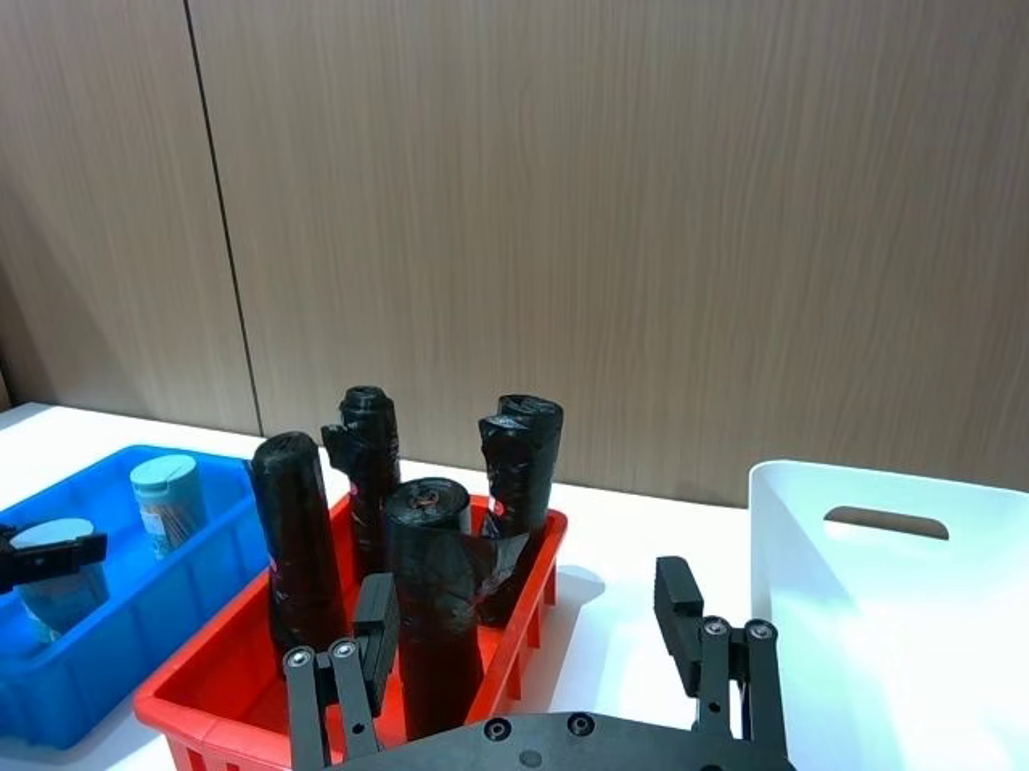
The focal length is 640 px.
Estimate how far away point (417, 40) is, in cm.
54.9
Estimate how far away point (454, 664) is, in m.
0.34
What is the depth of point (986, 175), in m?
0.46
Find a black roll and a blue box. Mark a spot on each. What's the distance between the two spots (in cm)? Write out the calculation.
Black roll: pixel (306, 606), depth ~ 38.7 cm
Blue box: pixel (58, 686), depth ~ 35.3 cm
Offset across the image ~ 13.3 cm
Depth offset = 38.7 - 35.3 = 3.4 cm
Total distance = sqrt(offset across the image**2 + depth offset**2) = sqrt(13.3**2 + 3.4**2) = 13.7 cm
